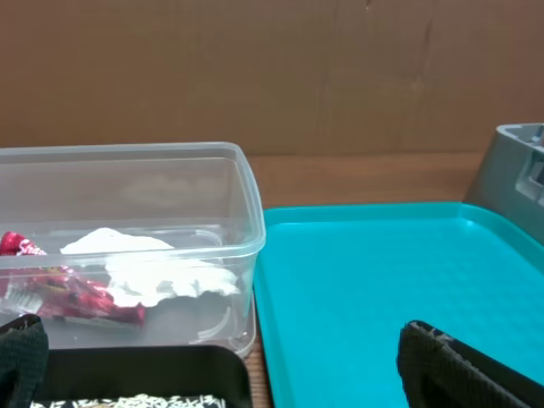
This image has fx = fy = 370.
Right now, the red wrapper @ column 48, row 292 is 196 mm from the gripper tips.
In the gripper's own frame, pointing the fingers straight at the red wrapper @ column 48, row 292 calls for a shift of 119 mm left and 91 mm down.
